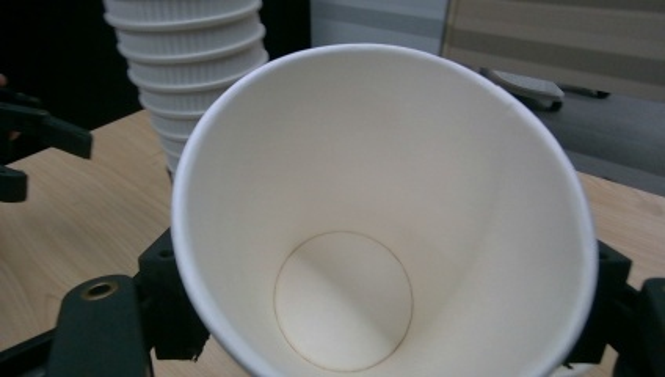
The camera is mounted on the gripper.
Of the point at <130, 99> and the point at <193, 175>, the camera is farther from the point at <130, 99>.
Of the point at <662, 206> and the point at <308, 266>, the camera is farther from the point at <662, 206>.
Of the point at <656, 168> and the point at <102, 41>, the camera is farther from the point at <656, 168>.
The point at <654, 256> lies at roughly 12.2 in from the camera.
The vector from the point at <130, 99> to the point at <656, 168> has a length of 80.3 in.
